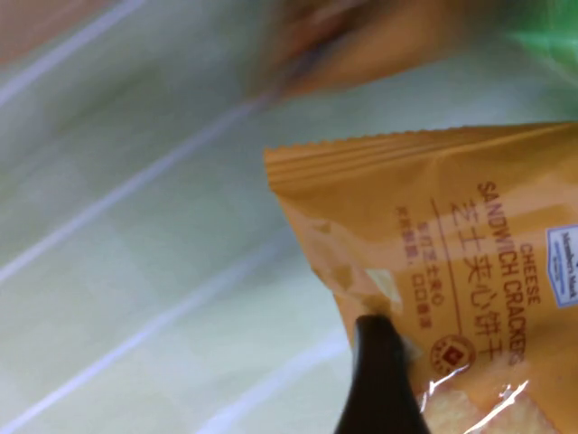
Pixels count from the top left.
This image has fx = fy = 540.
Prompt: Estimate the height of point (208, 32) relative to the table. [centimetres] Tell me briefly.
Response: Point (208, 32) is 0.0 centimeters above the table.

